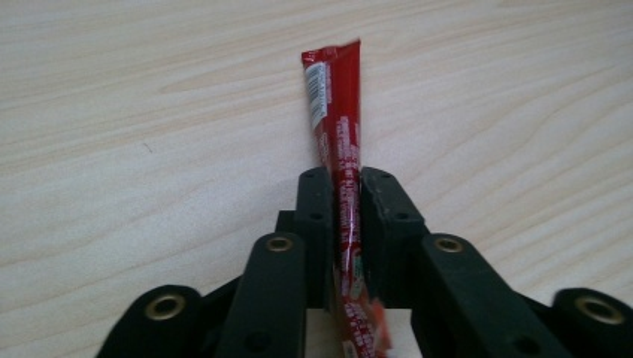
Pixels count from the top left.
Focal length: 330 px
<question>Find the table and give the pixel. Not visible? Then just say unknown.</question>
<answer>x=133, y=112</answer>
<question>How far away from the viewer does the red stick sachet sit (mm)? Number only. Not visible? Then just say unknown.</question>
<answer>103</answer>
